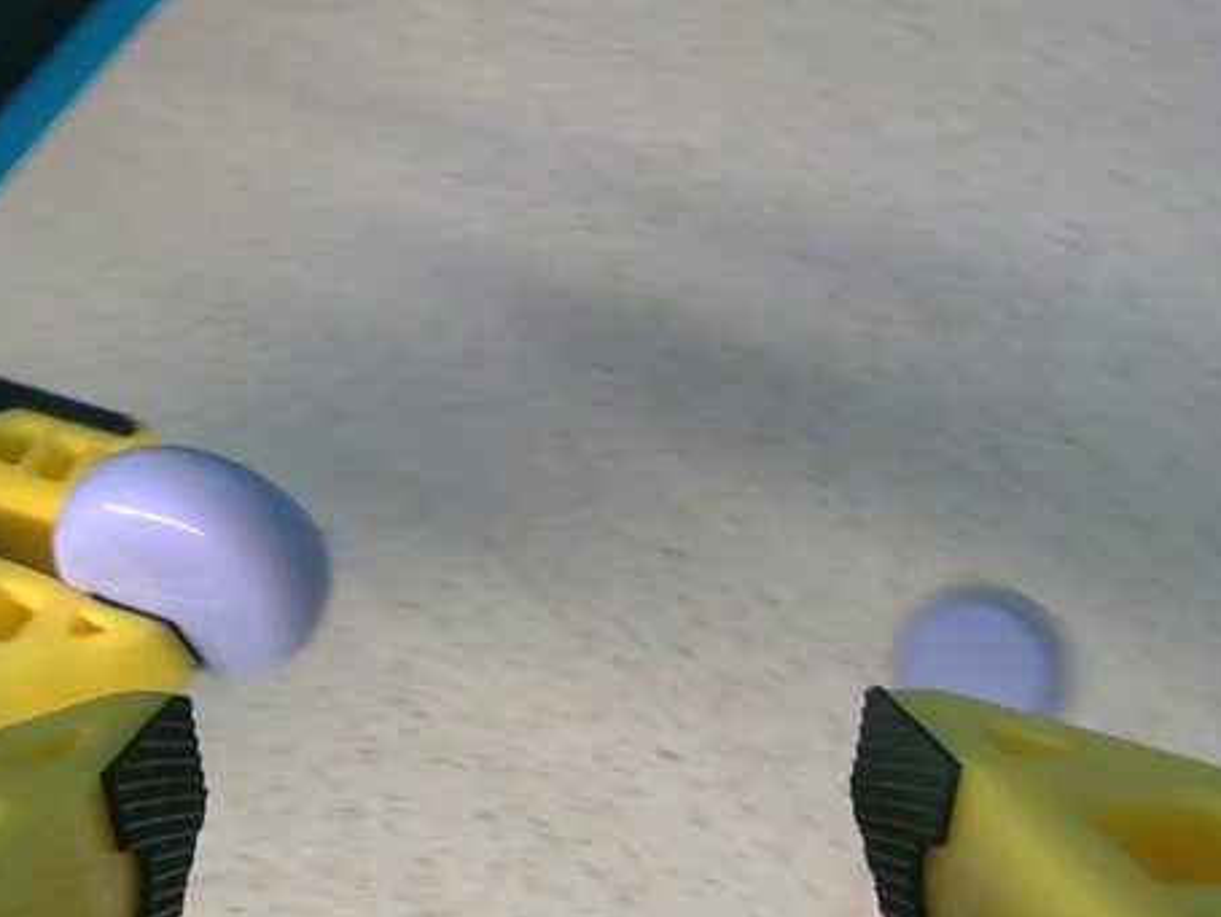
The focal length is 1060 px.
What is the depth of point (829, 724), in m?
0.358
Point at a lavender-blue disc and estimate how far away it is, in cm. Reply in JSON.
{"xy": [168, 531], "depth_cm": 17.2}
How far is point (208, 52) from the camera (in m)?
0.687
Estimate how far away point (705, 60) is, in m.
0.533
